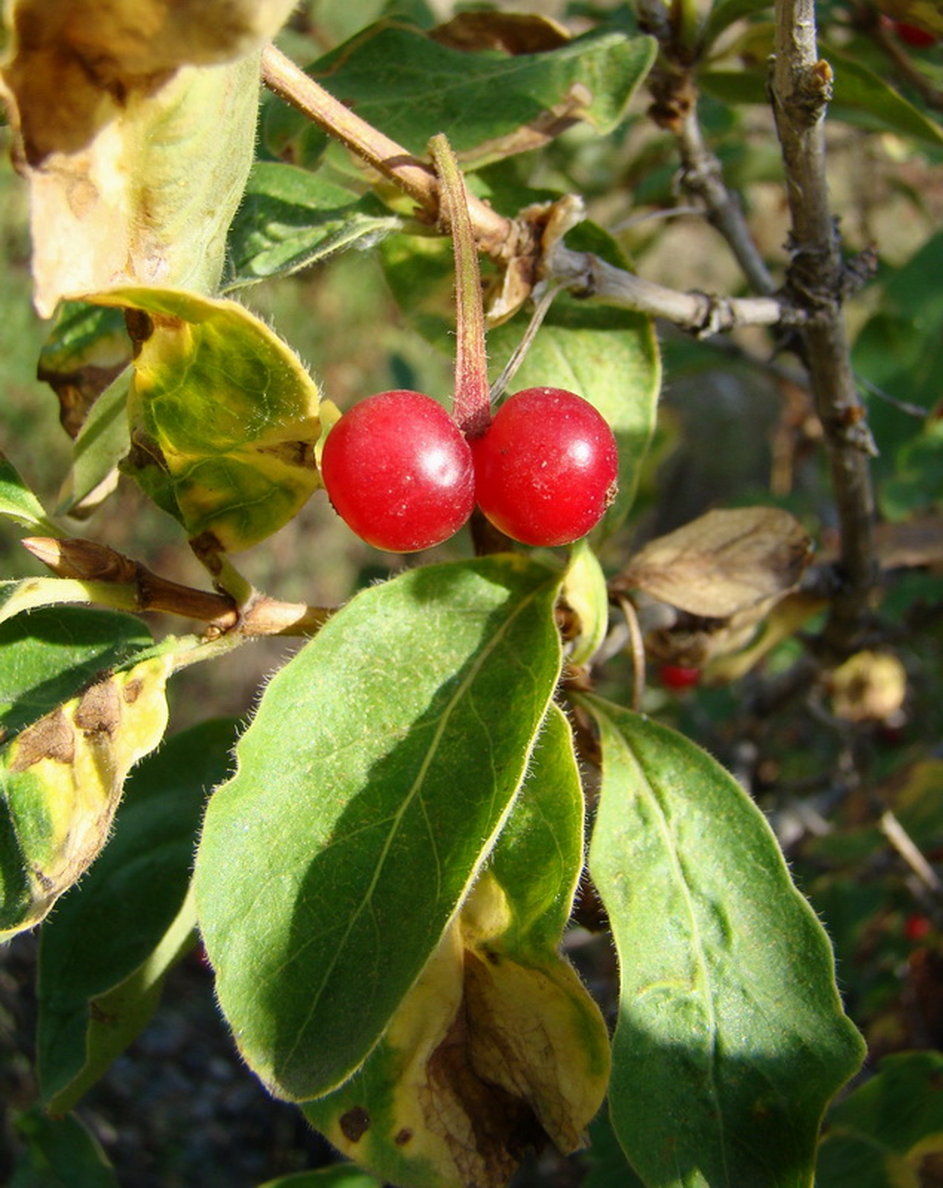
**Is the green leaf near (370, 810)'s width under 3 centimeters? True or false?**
True.

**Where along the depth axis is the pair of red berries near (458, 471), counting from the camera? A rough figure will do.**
Roughly 8 centimeters.

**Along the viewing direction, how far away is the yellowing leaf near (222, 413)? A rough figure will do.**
Roughly 8 centimeters.

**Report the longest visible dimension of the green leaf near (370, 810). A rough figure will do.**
Roughly 3 centimeters.

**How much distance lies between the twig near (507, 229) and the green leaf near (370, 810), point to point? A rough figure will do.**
Roughly 3 centimeters.

